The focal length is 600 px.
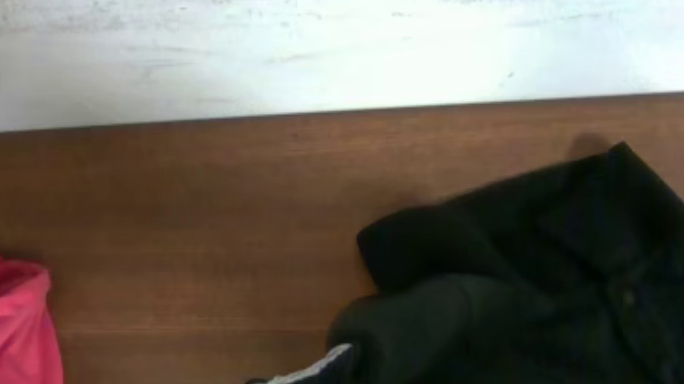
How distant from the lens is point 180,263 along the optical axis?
38.7cm

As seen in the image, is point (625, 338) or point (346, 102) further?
point (346, 102)

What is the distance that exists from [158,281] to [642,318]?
0.939 ft

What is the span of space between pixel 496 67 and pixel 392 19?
3.51 inches

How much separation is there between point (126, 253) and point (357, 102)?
18.6 cm

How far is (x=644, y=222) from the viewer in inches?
14.49

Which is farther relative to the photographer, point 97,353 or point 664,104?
point 664,104

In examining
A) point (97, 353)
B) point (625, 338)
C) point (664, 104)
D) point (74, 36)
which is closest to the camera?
point (74, 36)

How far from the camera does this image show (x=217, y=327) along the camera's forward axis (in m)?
0.374

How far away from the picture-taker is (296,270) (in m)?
0.387

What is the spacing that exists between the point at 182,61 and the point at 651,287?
29.5 cm

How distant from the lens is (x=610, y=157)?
1.266 feet

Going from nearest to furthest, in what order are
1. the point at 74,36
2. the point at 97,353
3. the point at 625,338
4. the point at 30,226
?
the point at 74,36 → the point at 625,338 → the point at 97,353 → the point at 30,226

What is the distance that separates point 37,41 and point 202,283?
175 mm

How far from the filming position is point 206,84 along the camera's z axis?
374 mm

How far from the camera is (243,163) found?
410mm

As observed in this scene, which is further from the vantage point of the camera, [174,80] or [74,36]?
[174,80]

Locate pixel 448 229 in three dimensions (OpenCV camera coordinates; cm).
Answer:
(6.1, 2.3, 36.3)

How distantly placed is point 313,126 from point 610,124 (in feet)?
0.650

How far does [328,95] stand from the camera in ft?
1.321

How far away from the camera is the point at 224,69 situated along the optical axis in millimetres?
359

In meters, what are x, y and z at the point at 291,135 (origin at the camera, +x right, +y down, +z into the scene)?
(-0.036, -0.039, 0.417)

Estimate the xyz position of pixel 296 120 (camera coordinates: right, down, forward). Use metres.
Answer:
(-0.033, -0.049, 0.421)
